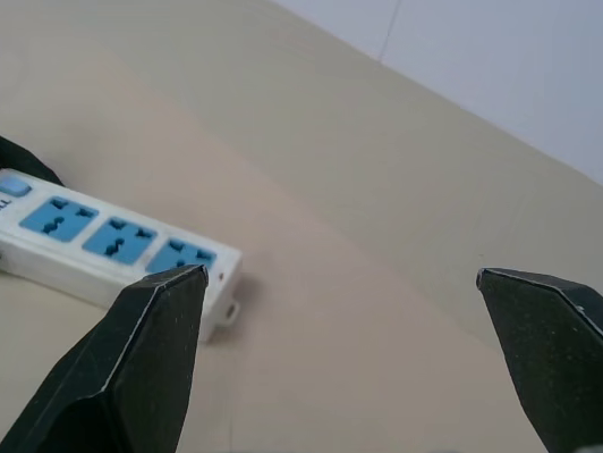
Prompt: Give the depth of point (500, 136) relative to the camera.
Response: 0.663 m

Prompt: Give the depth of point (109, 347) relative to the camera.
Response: 0.063 m

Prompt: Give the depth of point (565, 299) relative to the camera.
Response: 0.071 m

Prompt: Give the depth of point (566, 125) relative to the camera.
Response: 0.564 m

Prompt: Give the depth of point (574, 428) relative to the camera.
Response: 0.070 m

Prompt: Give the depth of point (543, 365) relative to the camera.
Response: 0.077 m

